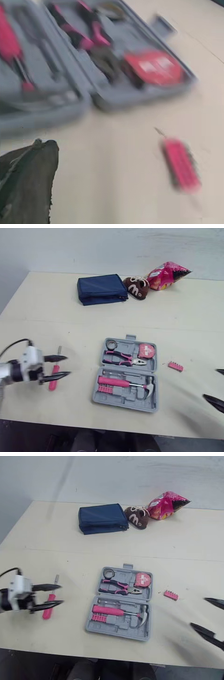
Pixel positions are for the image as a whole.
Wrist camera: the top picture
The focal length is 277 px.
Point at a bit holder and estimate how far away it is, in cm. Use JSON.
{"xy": [180, 162], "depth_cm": 24.5}
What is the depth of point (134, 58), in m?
0.306
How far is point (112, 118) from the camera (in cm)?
26.7
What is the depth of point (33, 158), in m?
0.075
